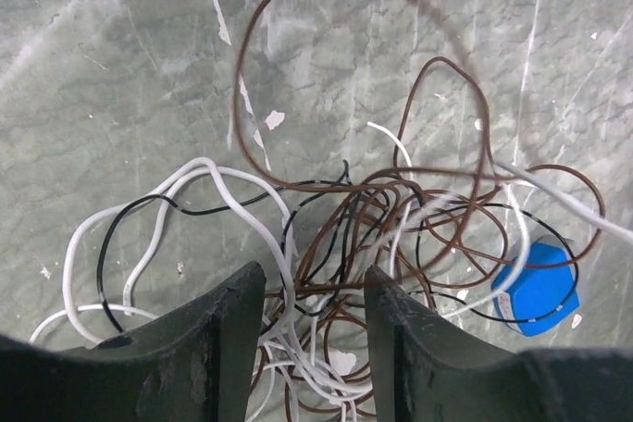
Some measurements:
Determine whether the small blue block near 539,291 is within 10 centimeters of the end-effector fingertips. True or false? false
